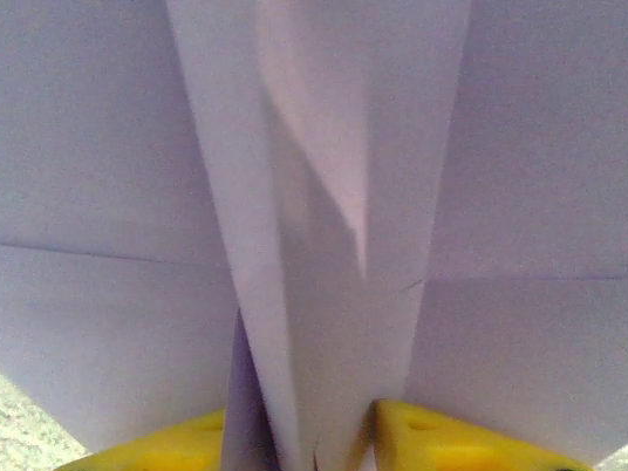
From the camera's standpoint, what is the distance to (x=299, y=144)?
0.080 metres

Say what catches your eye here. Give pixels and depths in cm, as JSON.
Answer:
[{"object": "paper plane", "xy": [316, 206], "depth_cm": 8.2}]

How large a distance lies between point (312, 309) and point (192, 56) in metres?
0.049

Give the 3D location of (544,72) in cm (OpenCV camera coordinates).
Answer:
(3.7, -2.6, 7.5)

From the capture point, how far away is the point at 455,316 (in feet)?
0.284

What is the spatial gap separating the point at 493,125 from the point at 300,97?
33mm

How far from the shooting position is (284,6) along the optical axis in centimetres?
7.4

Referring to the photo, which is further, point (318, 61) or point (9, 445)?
point (9, 445)

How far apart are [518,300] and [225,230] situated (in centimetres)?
5.6

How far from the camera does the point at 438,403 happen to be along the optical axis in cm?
9.1

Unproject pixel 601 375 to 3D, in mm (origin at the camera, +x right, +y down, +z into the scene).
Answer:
(56, 27, 87)

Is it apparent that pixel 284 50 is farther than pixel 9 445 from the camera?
No

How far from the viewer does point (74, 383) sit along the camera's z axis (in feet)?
0.316

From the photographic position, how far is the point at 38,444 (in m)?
0.101

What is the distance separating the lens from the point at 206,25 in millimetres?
77

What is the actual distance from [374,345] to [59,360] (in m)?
0.066

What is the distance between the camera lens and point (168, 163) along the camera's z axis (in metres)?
0.083

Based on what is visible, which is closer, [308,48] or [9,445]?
[308,48]
